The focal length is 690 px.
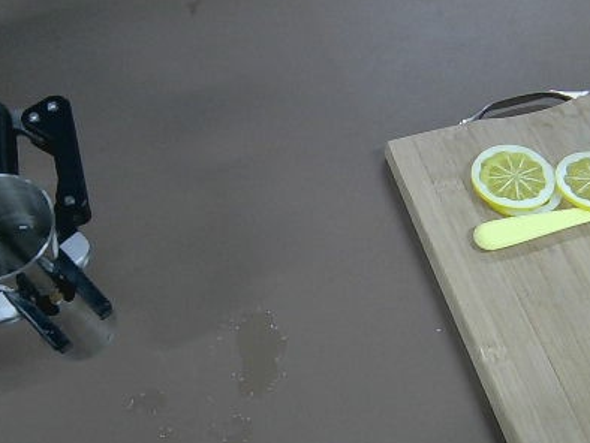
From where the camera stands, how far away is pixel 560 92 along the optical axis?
0.565 meters

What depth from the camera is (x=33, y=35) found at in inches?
25.20

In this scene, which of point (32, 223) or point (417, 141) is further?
point (417, 141)

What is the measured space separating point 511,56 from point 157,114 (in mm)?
304

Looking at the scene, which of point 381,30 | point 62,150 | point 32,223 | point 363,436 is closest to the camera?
point 32,223

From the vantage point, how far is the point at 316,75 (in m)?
0.600

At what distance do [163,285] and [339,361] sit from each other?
136mm

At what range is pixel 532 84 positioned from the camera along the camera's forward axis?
1.911 ft

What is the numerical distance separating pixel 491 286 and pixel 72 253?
0.269 meters

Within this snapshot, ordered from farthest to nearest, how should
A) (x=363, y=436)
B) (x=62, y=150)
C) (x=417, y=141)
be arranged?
(x=417, y=141), (x=363, y=436), (x=62, y=150)

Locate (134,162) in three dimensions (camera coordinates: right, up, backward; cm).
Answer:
(-12.7, 4.6, -55.4)

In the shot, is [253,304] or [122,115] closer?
[253,304]

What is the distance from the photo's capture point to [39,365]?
1.507ft

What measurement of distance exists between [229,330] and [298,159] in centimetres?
15.4

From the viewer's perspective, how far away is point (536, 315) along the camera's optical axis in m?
0.447

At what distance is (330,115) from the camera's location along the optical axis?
0.573m

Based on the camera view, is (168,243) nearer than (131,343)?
No

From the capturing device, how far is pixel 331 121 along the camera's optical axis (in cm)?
57.0

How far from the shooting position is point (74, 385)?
1.476 ft

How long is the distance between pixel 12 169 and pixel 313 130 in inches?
11.01

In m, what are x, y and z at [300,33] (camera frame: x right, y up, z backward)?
(0.005, 0.166, -0.629)

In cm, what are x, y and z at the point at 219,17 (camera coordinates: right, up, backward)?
(-6.8, 18.5, -64.4)

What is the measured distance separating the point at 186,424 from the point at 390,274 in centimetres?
17.3
